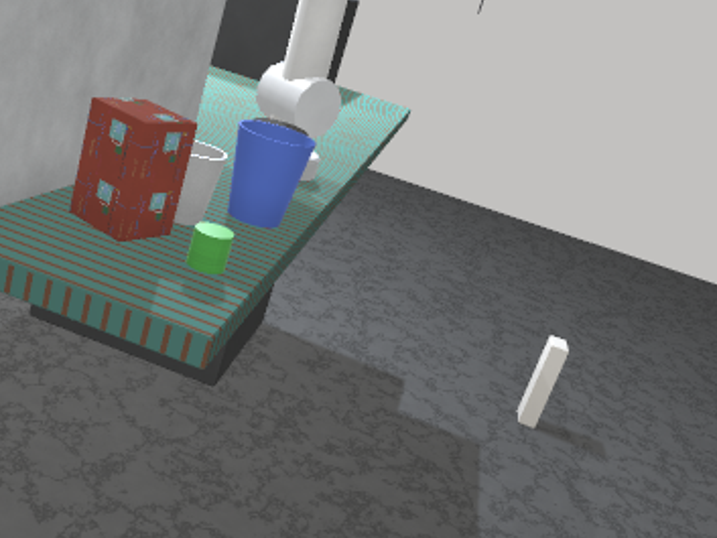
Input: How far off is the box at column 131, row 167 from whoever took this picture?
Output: The box at column 131, row 167 sits about 73.3 cm away.
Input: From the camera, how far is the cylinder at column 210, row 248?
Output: Maybe 74.4 cm.
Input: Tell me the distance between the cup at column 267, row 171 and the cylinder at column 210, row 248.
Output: My estimate is 17.9 cm.
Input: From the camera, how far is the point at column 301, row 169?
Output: The point at column 301, row 169 sits about 91.9 cm away.
